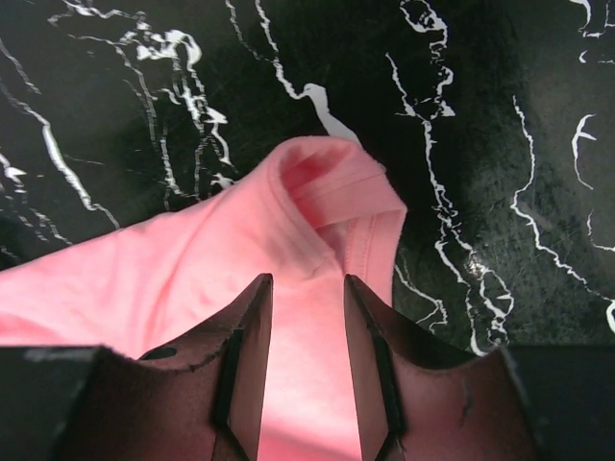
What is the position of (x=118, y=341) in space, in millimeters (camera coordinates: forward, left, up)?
(224, 116, -64)

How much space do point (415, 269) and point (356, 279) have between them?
1.77 inches

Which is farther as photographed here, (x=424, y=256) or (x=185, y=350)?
(x=424, y=256)

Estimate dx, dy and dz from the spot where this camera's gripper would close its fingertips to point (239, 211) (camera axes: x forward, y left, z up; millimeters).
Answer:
(13, 29, 29)

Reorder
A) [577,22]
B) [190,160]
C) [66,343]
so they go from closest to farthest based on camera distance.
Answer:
[577,22] < [190,160] < [66,343]

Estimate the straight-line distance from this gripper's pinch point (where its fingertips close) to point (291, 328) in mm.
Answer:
49

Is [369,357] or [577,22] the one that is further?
[577,22]

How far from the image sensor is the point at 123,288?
0.682 ft

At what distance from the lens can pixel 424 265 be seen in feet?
0.551

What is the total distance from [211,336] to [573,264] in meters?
0.145

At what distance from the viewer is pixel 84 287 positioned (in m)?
0.217

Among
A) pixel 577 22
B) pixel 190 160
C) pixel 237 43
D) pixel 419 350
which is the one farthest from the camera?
pixel 190 160

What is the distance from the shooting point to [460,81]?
0.138m

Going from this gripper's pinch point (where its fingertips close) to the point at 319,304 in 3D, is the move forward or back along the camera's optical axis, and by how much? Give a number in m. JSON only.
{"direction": "forward", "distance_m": 0.031}

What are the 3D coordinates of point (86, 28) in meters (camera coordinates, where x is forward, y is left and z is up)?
(0.170, 0.103, 0.094)

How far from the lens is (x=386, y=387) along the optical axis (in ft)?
0.219

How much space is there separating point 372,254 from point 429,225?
0.027 metres

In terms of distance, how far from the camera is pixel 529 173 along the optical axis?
143mm

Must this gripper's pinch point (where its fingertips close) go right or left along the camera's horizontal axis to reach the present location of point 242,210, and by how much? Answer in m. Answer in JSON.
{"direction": "left", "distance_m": 0.028}

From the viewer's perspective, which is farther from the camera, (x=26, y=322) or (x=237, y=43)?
(x=26, y=322)

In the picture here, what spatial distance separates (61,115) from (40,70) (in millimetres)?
22

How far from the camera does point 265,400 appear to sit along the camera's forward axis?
0.211 m

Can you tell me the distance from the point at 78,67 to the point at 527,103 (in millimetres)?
197

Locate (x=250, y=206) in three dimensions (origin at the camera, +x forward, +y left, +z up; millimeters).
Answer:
(159, 26, 12)

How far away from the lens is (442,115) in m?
0.144

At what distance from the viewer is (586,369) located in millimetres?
33

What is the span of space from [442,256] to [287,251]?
0.068 meters
